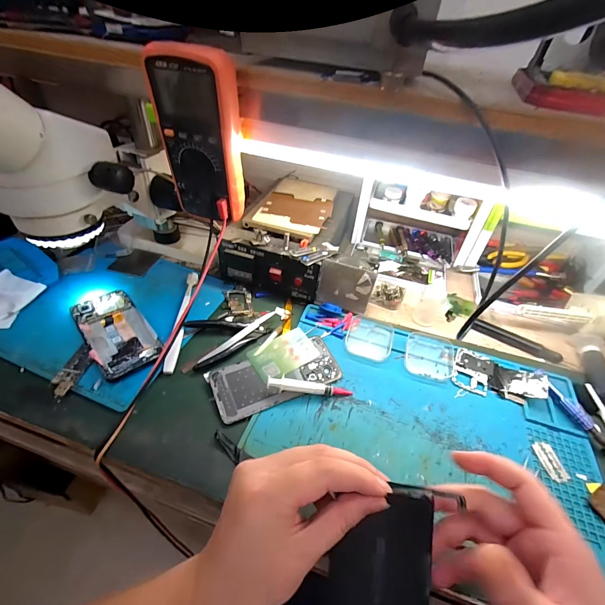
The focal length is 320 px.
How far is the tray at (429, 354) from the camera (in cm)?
44.8
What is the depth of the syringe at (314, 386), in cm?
38.6
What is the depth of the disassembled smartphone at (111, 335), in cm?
43.5
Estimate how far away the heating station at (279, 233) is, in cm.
55.8
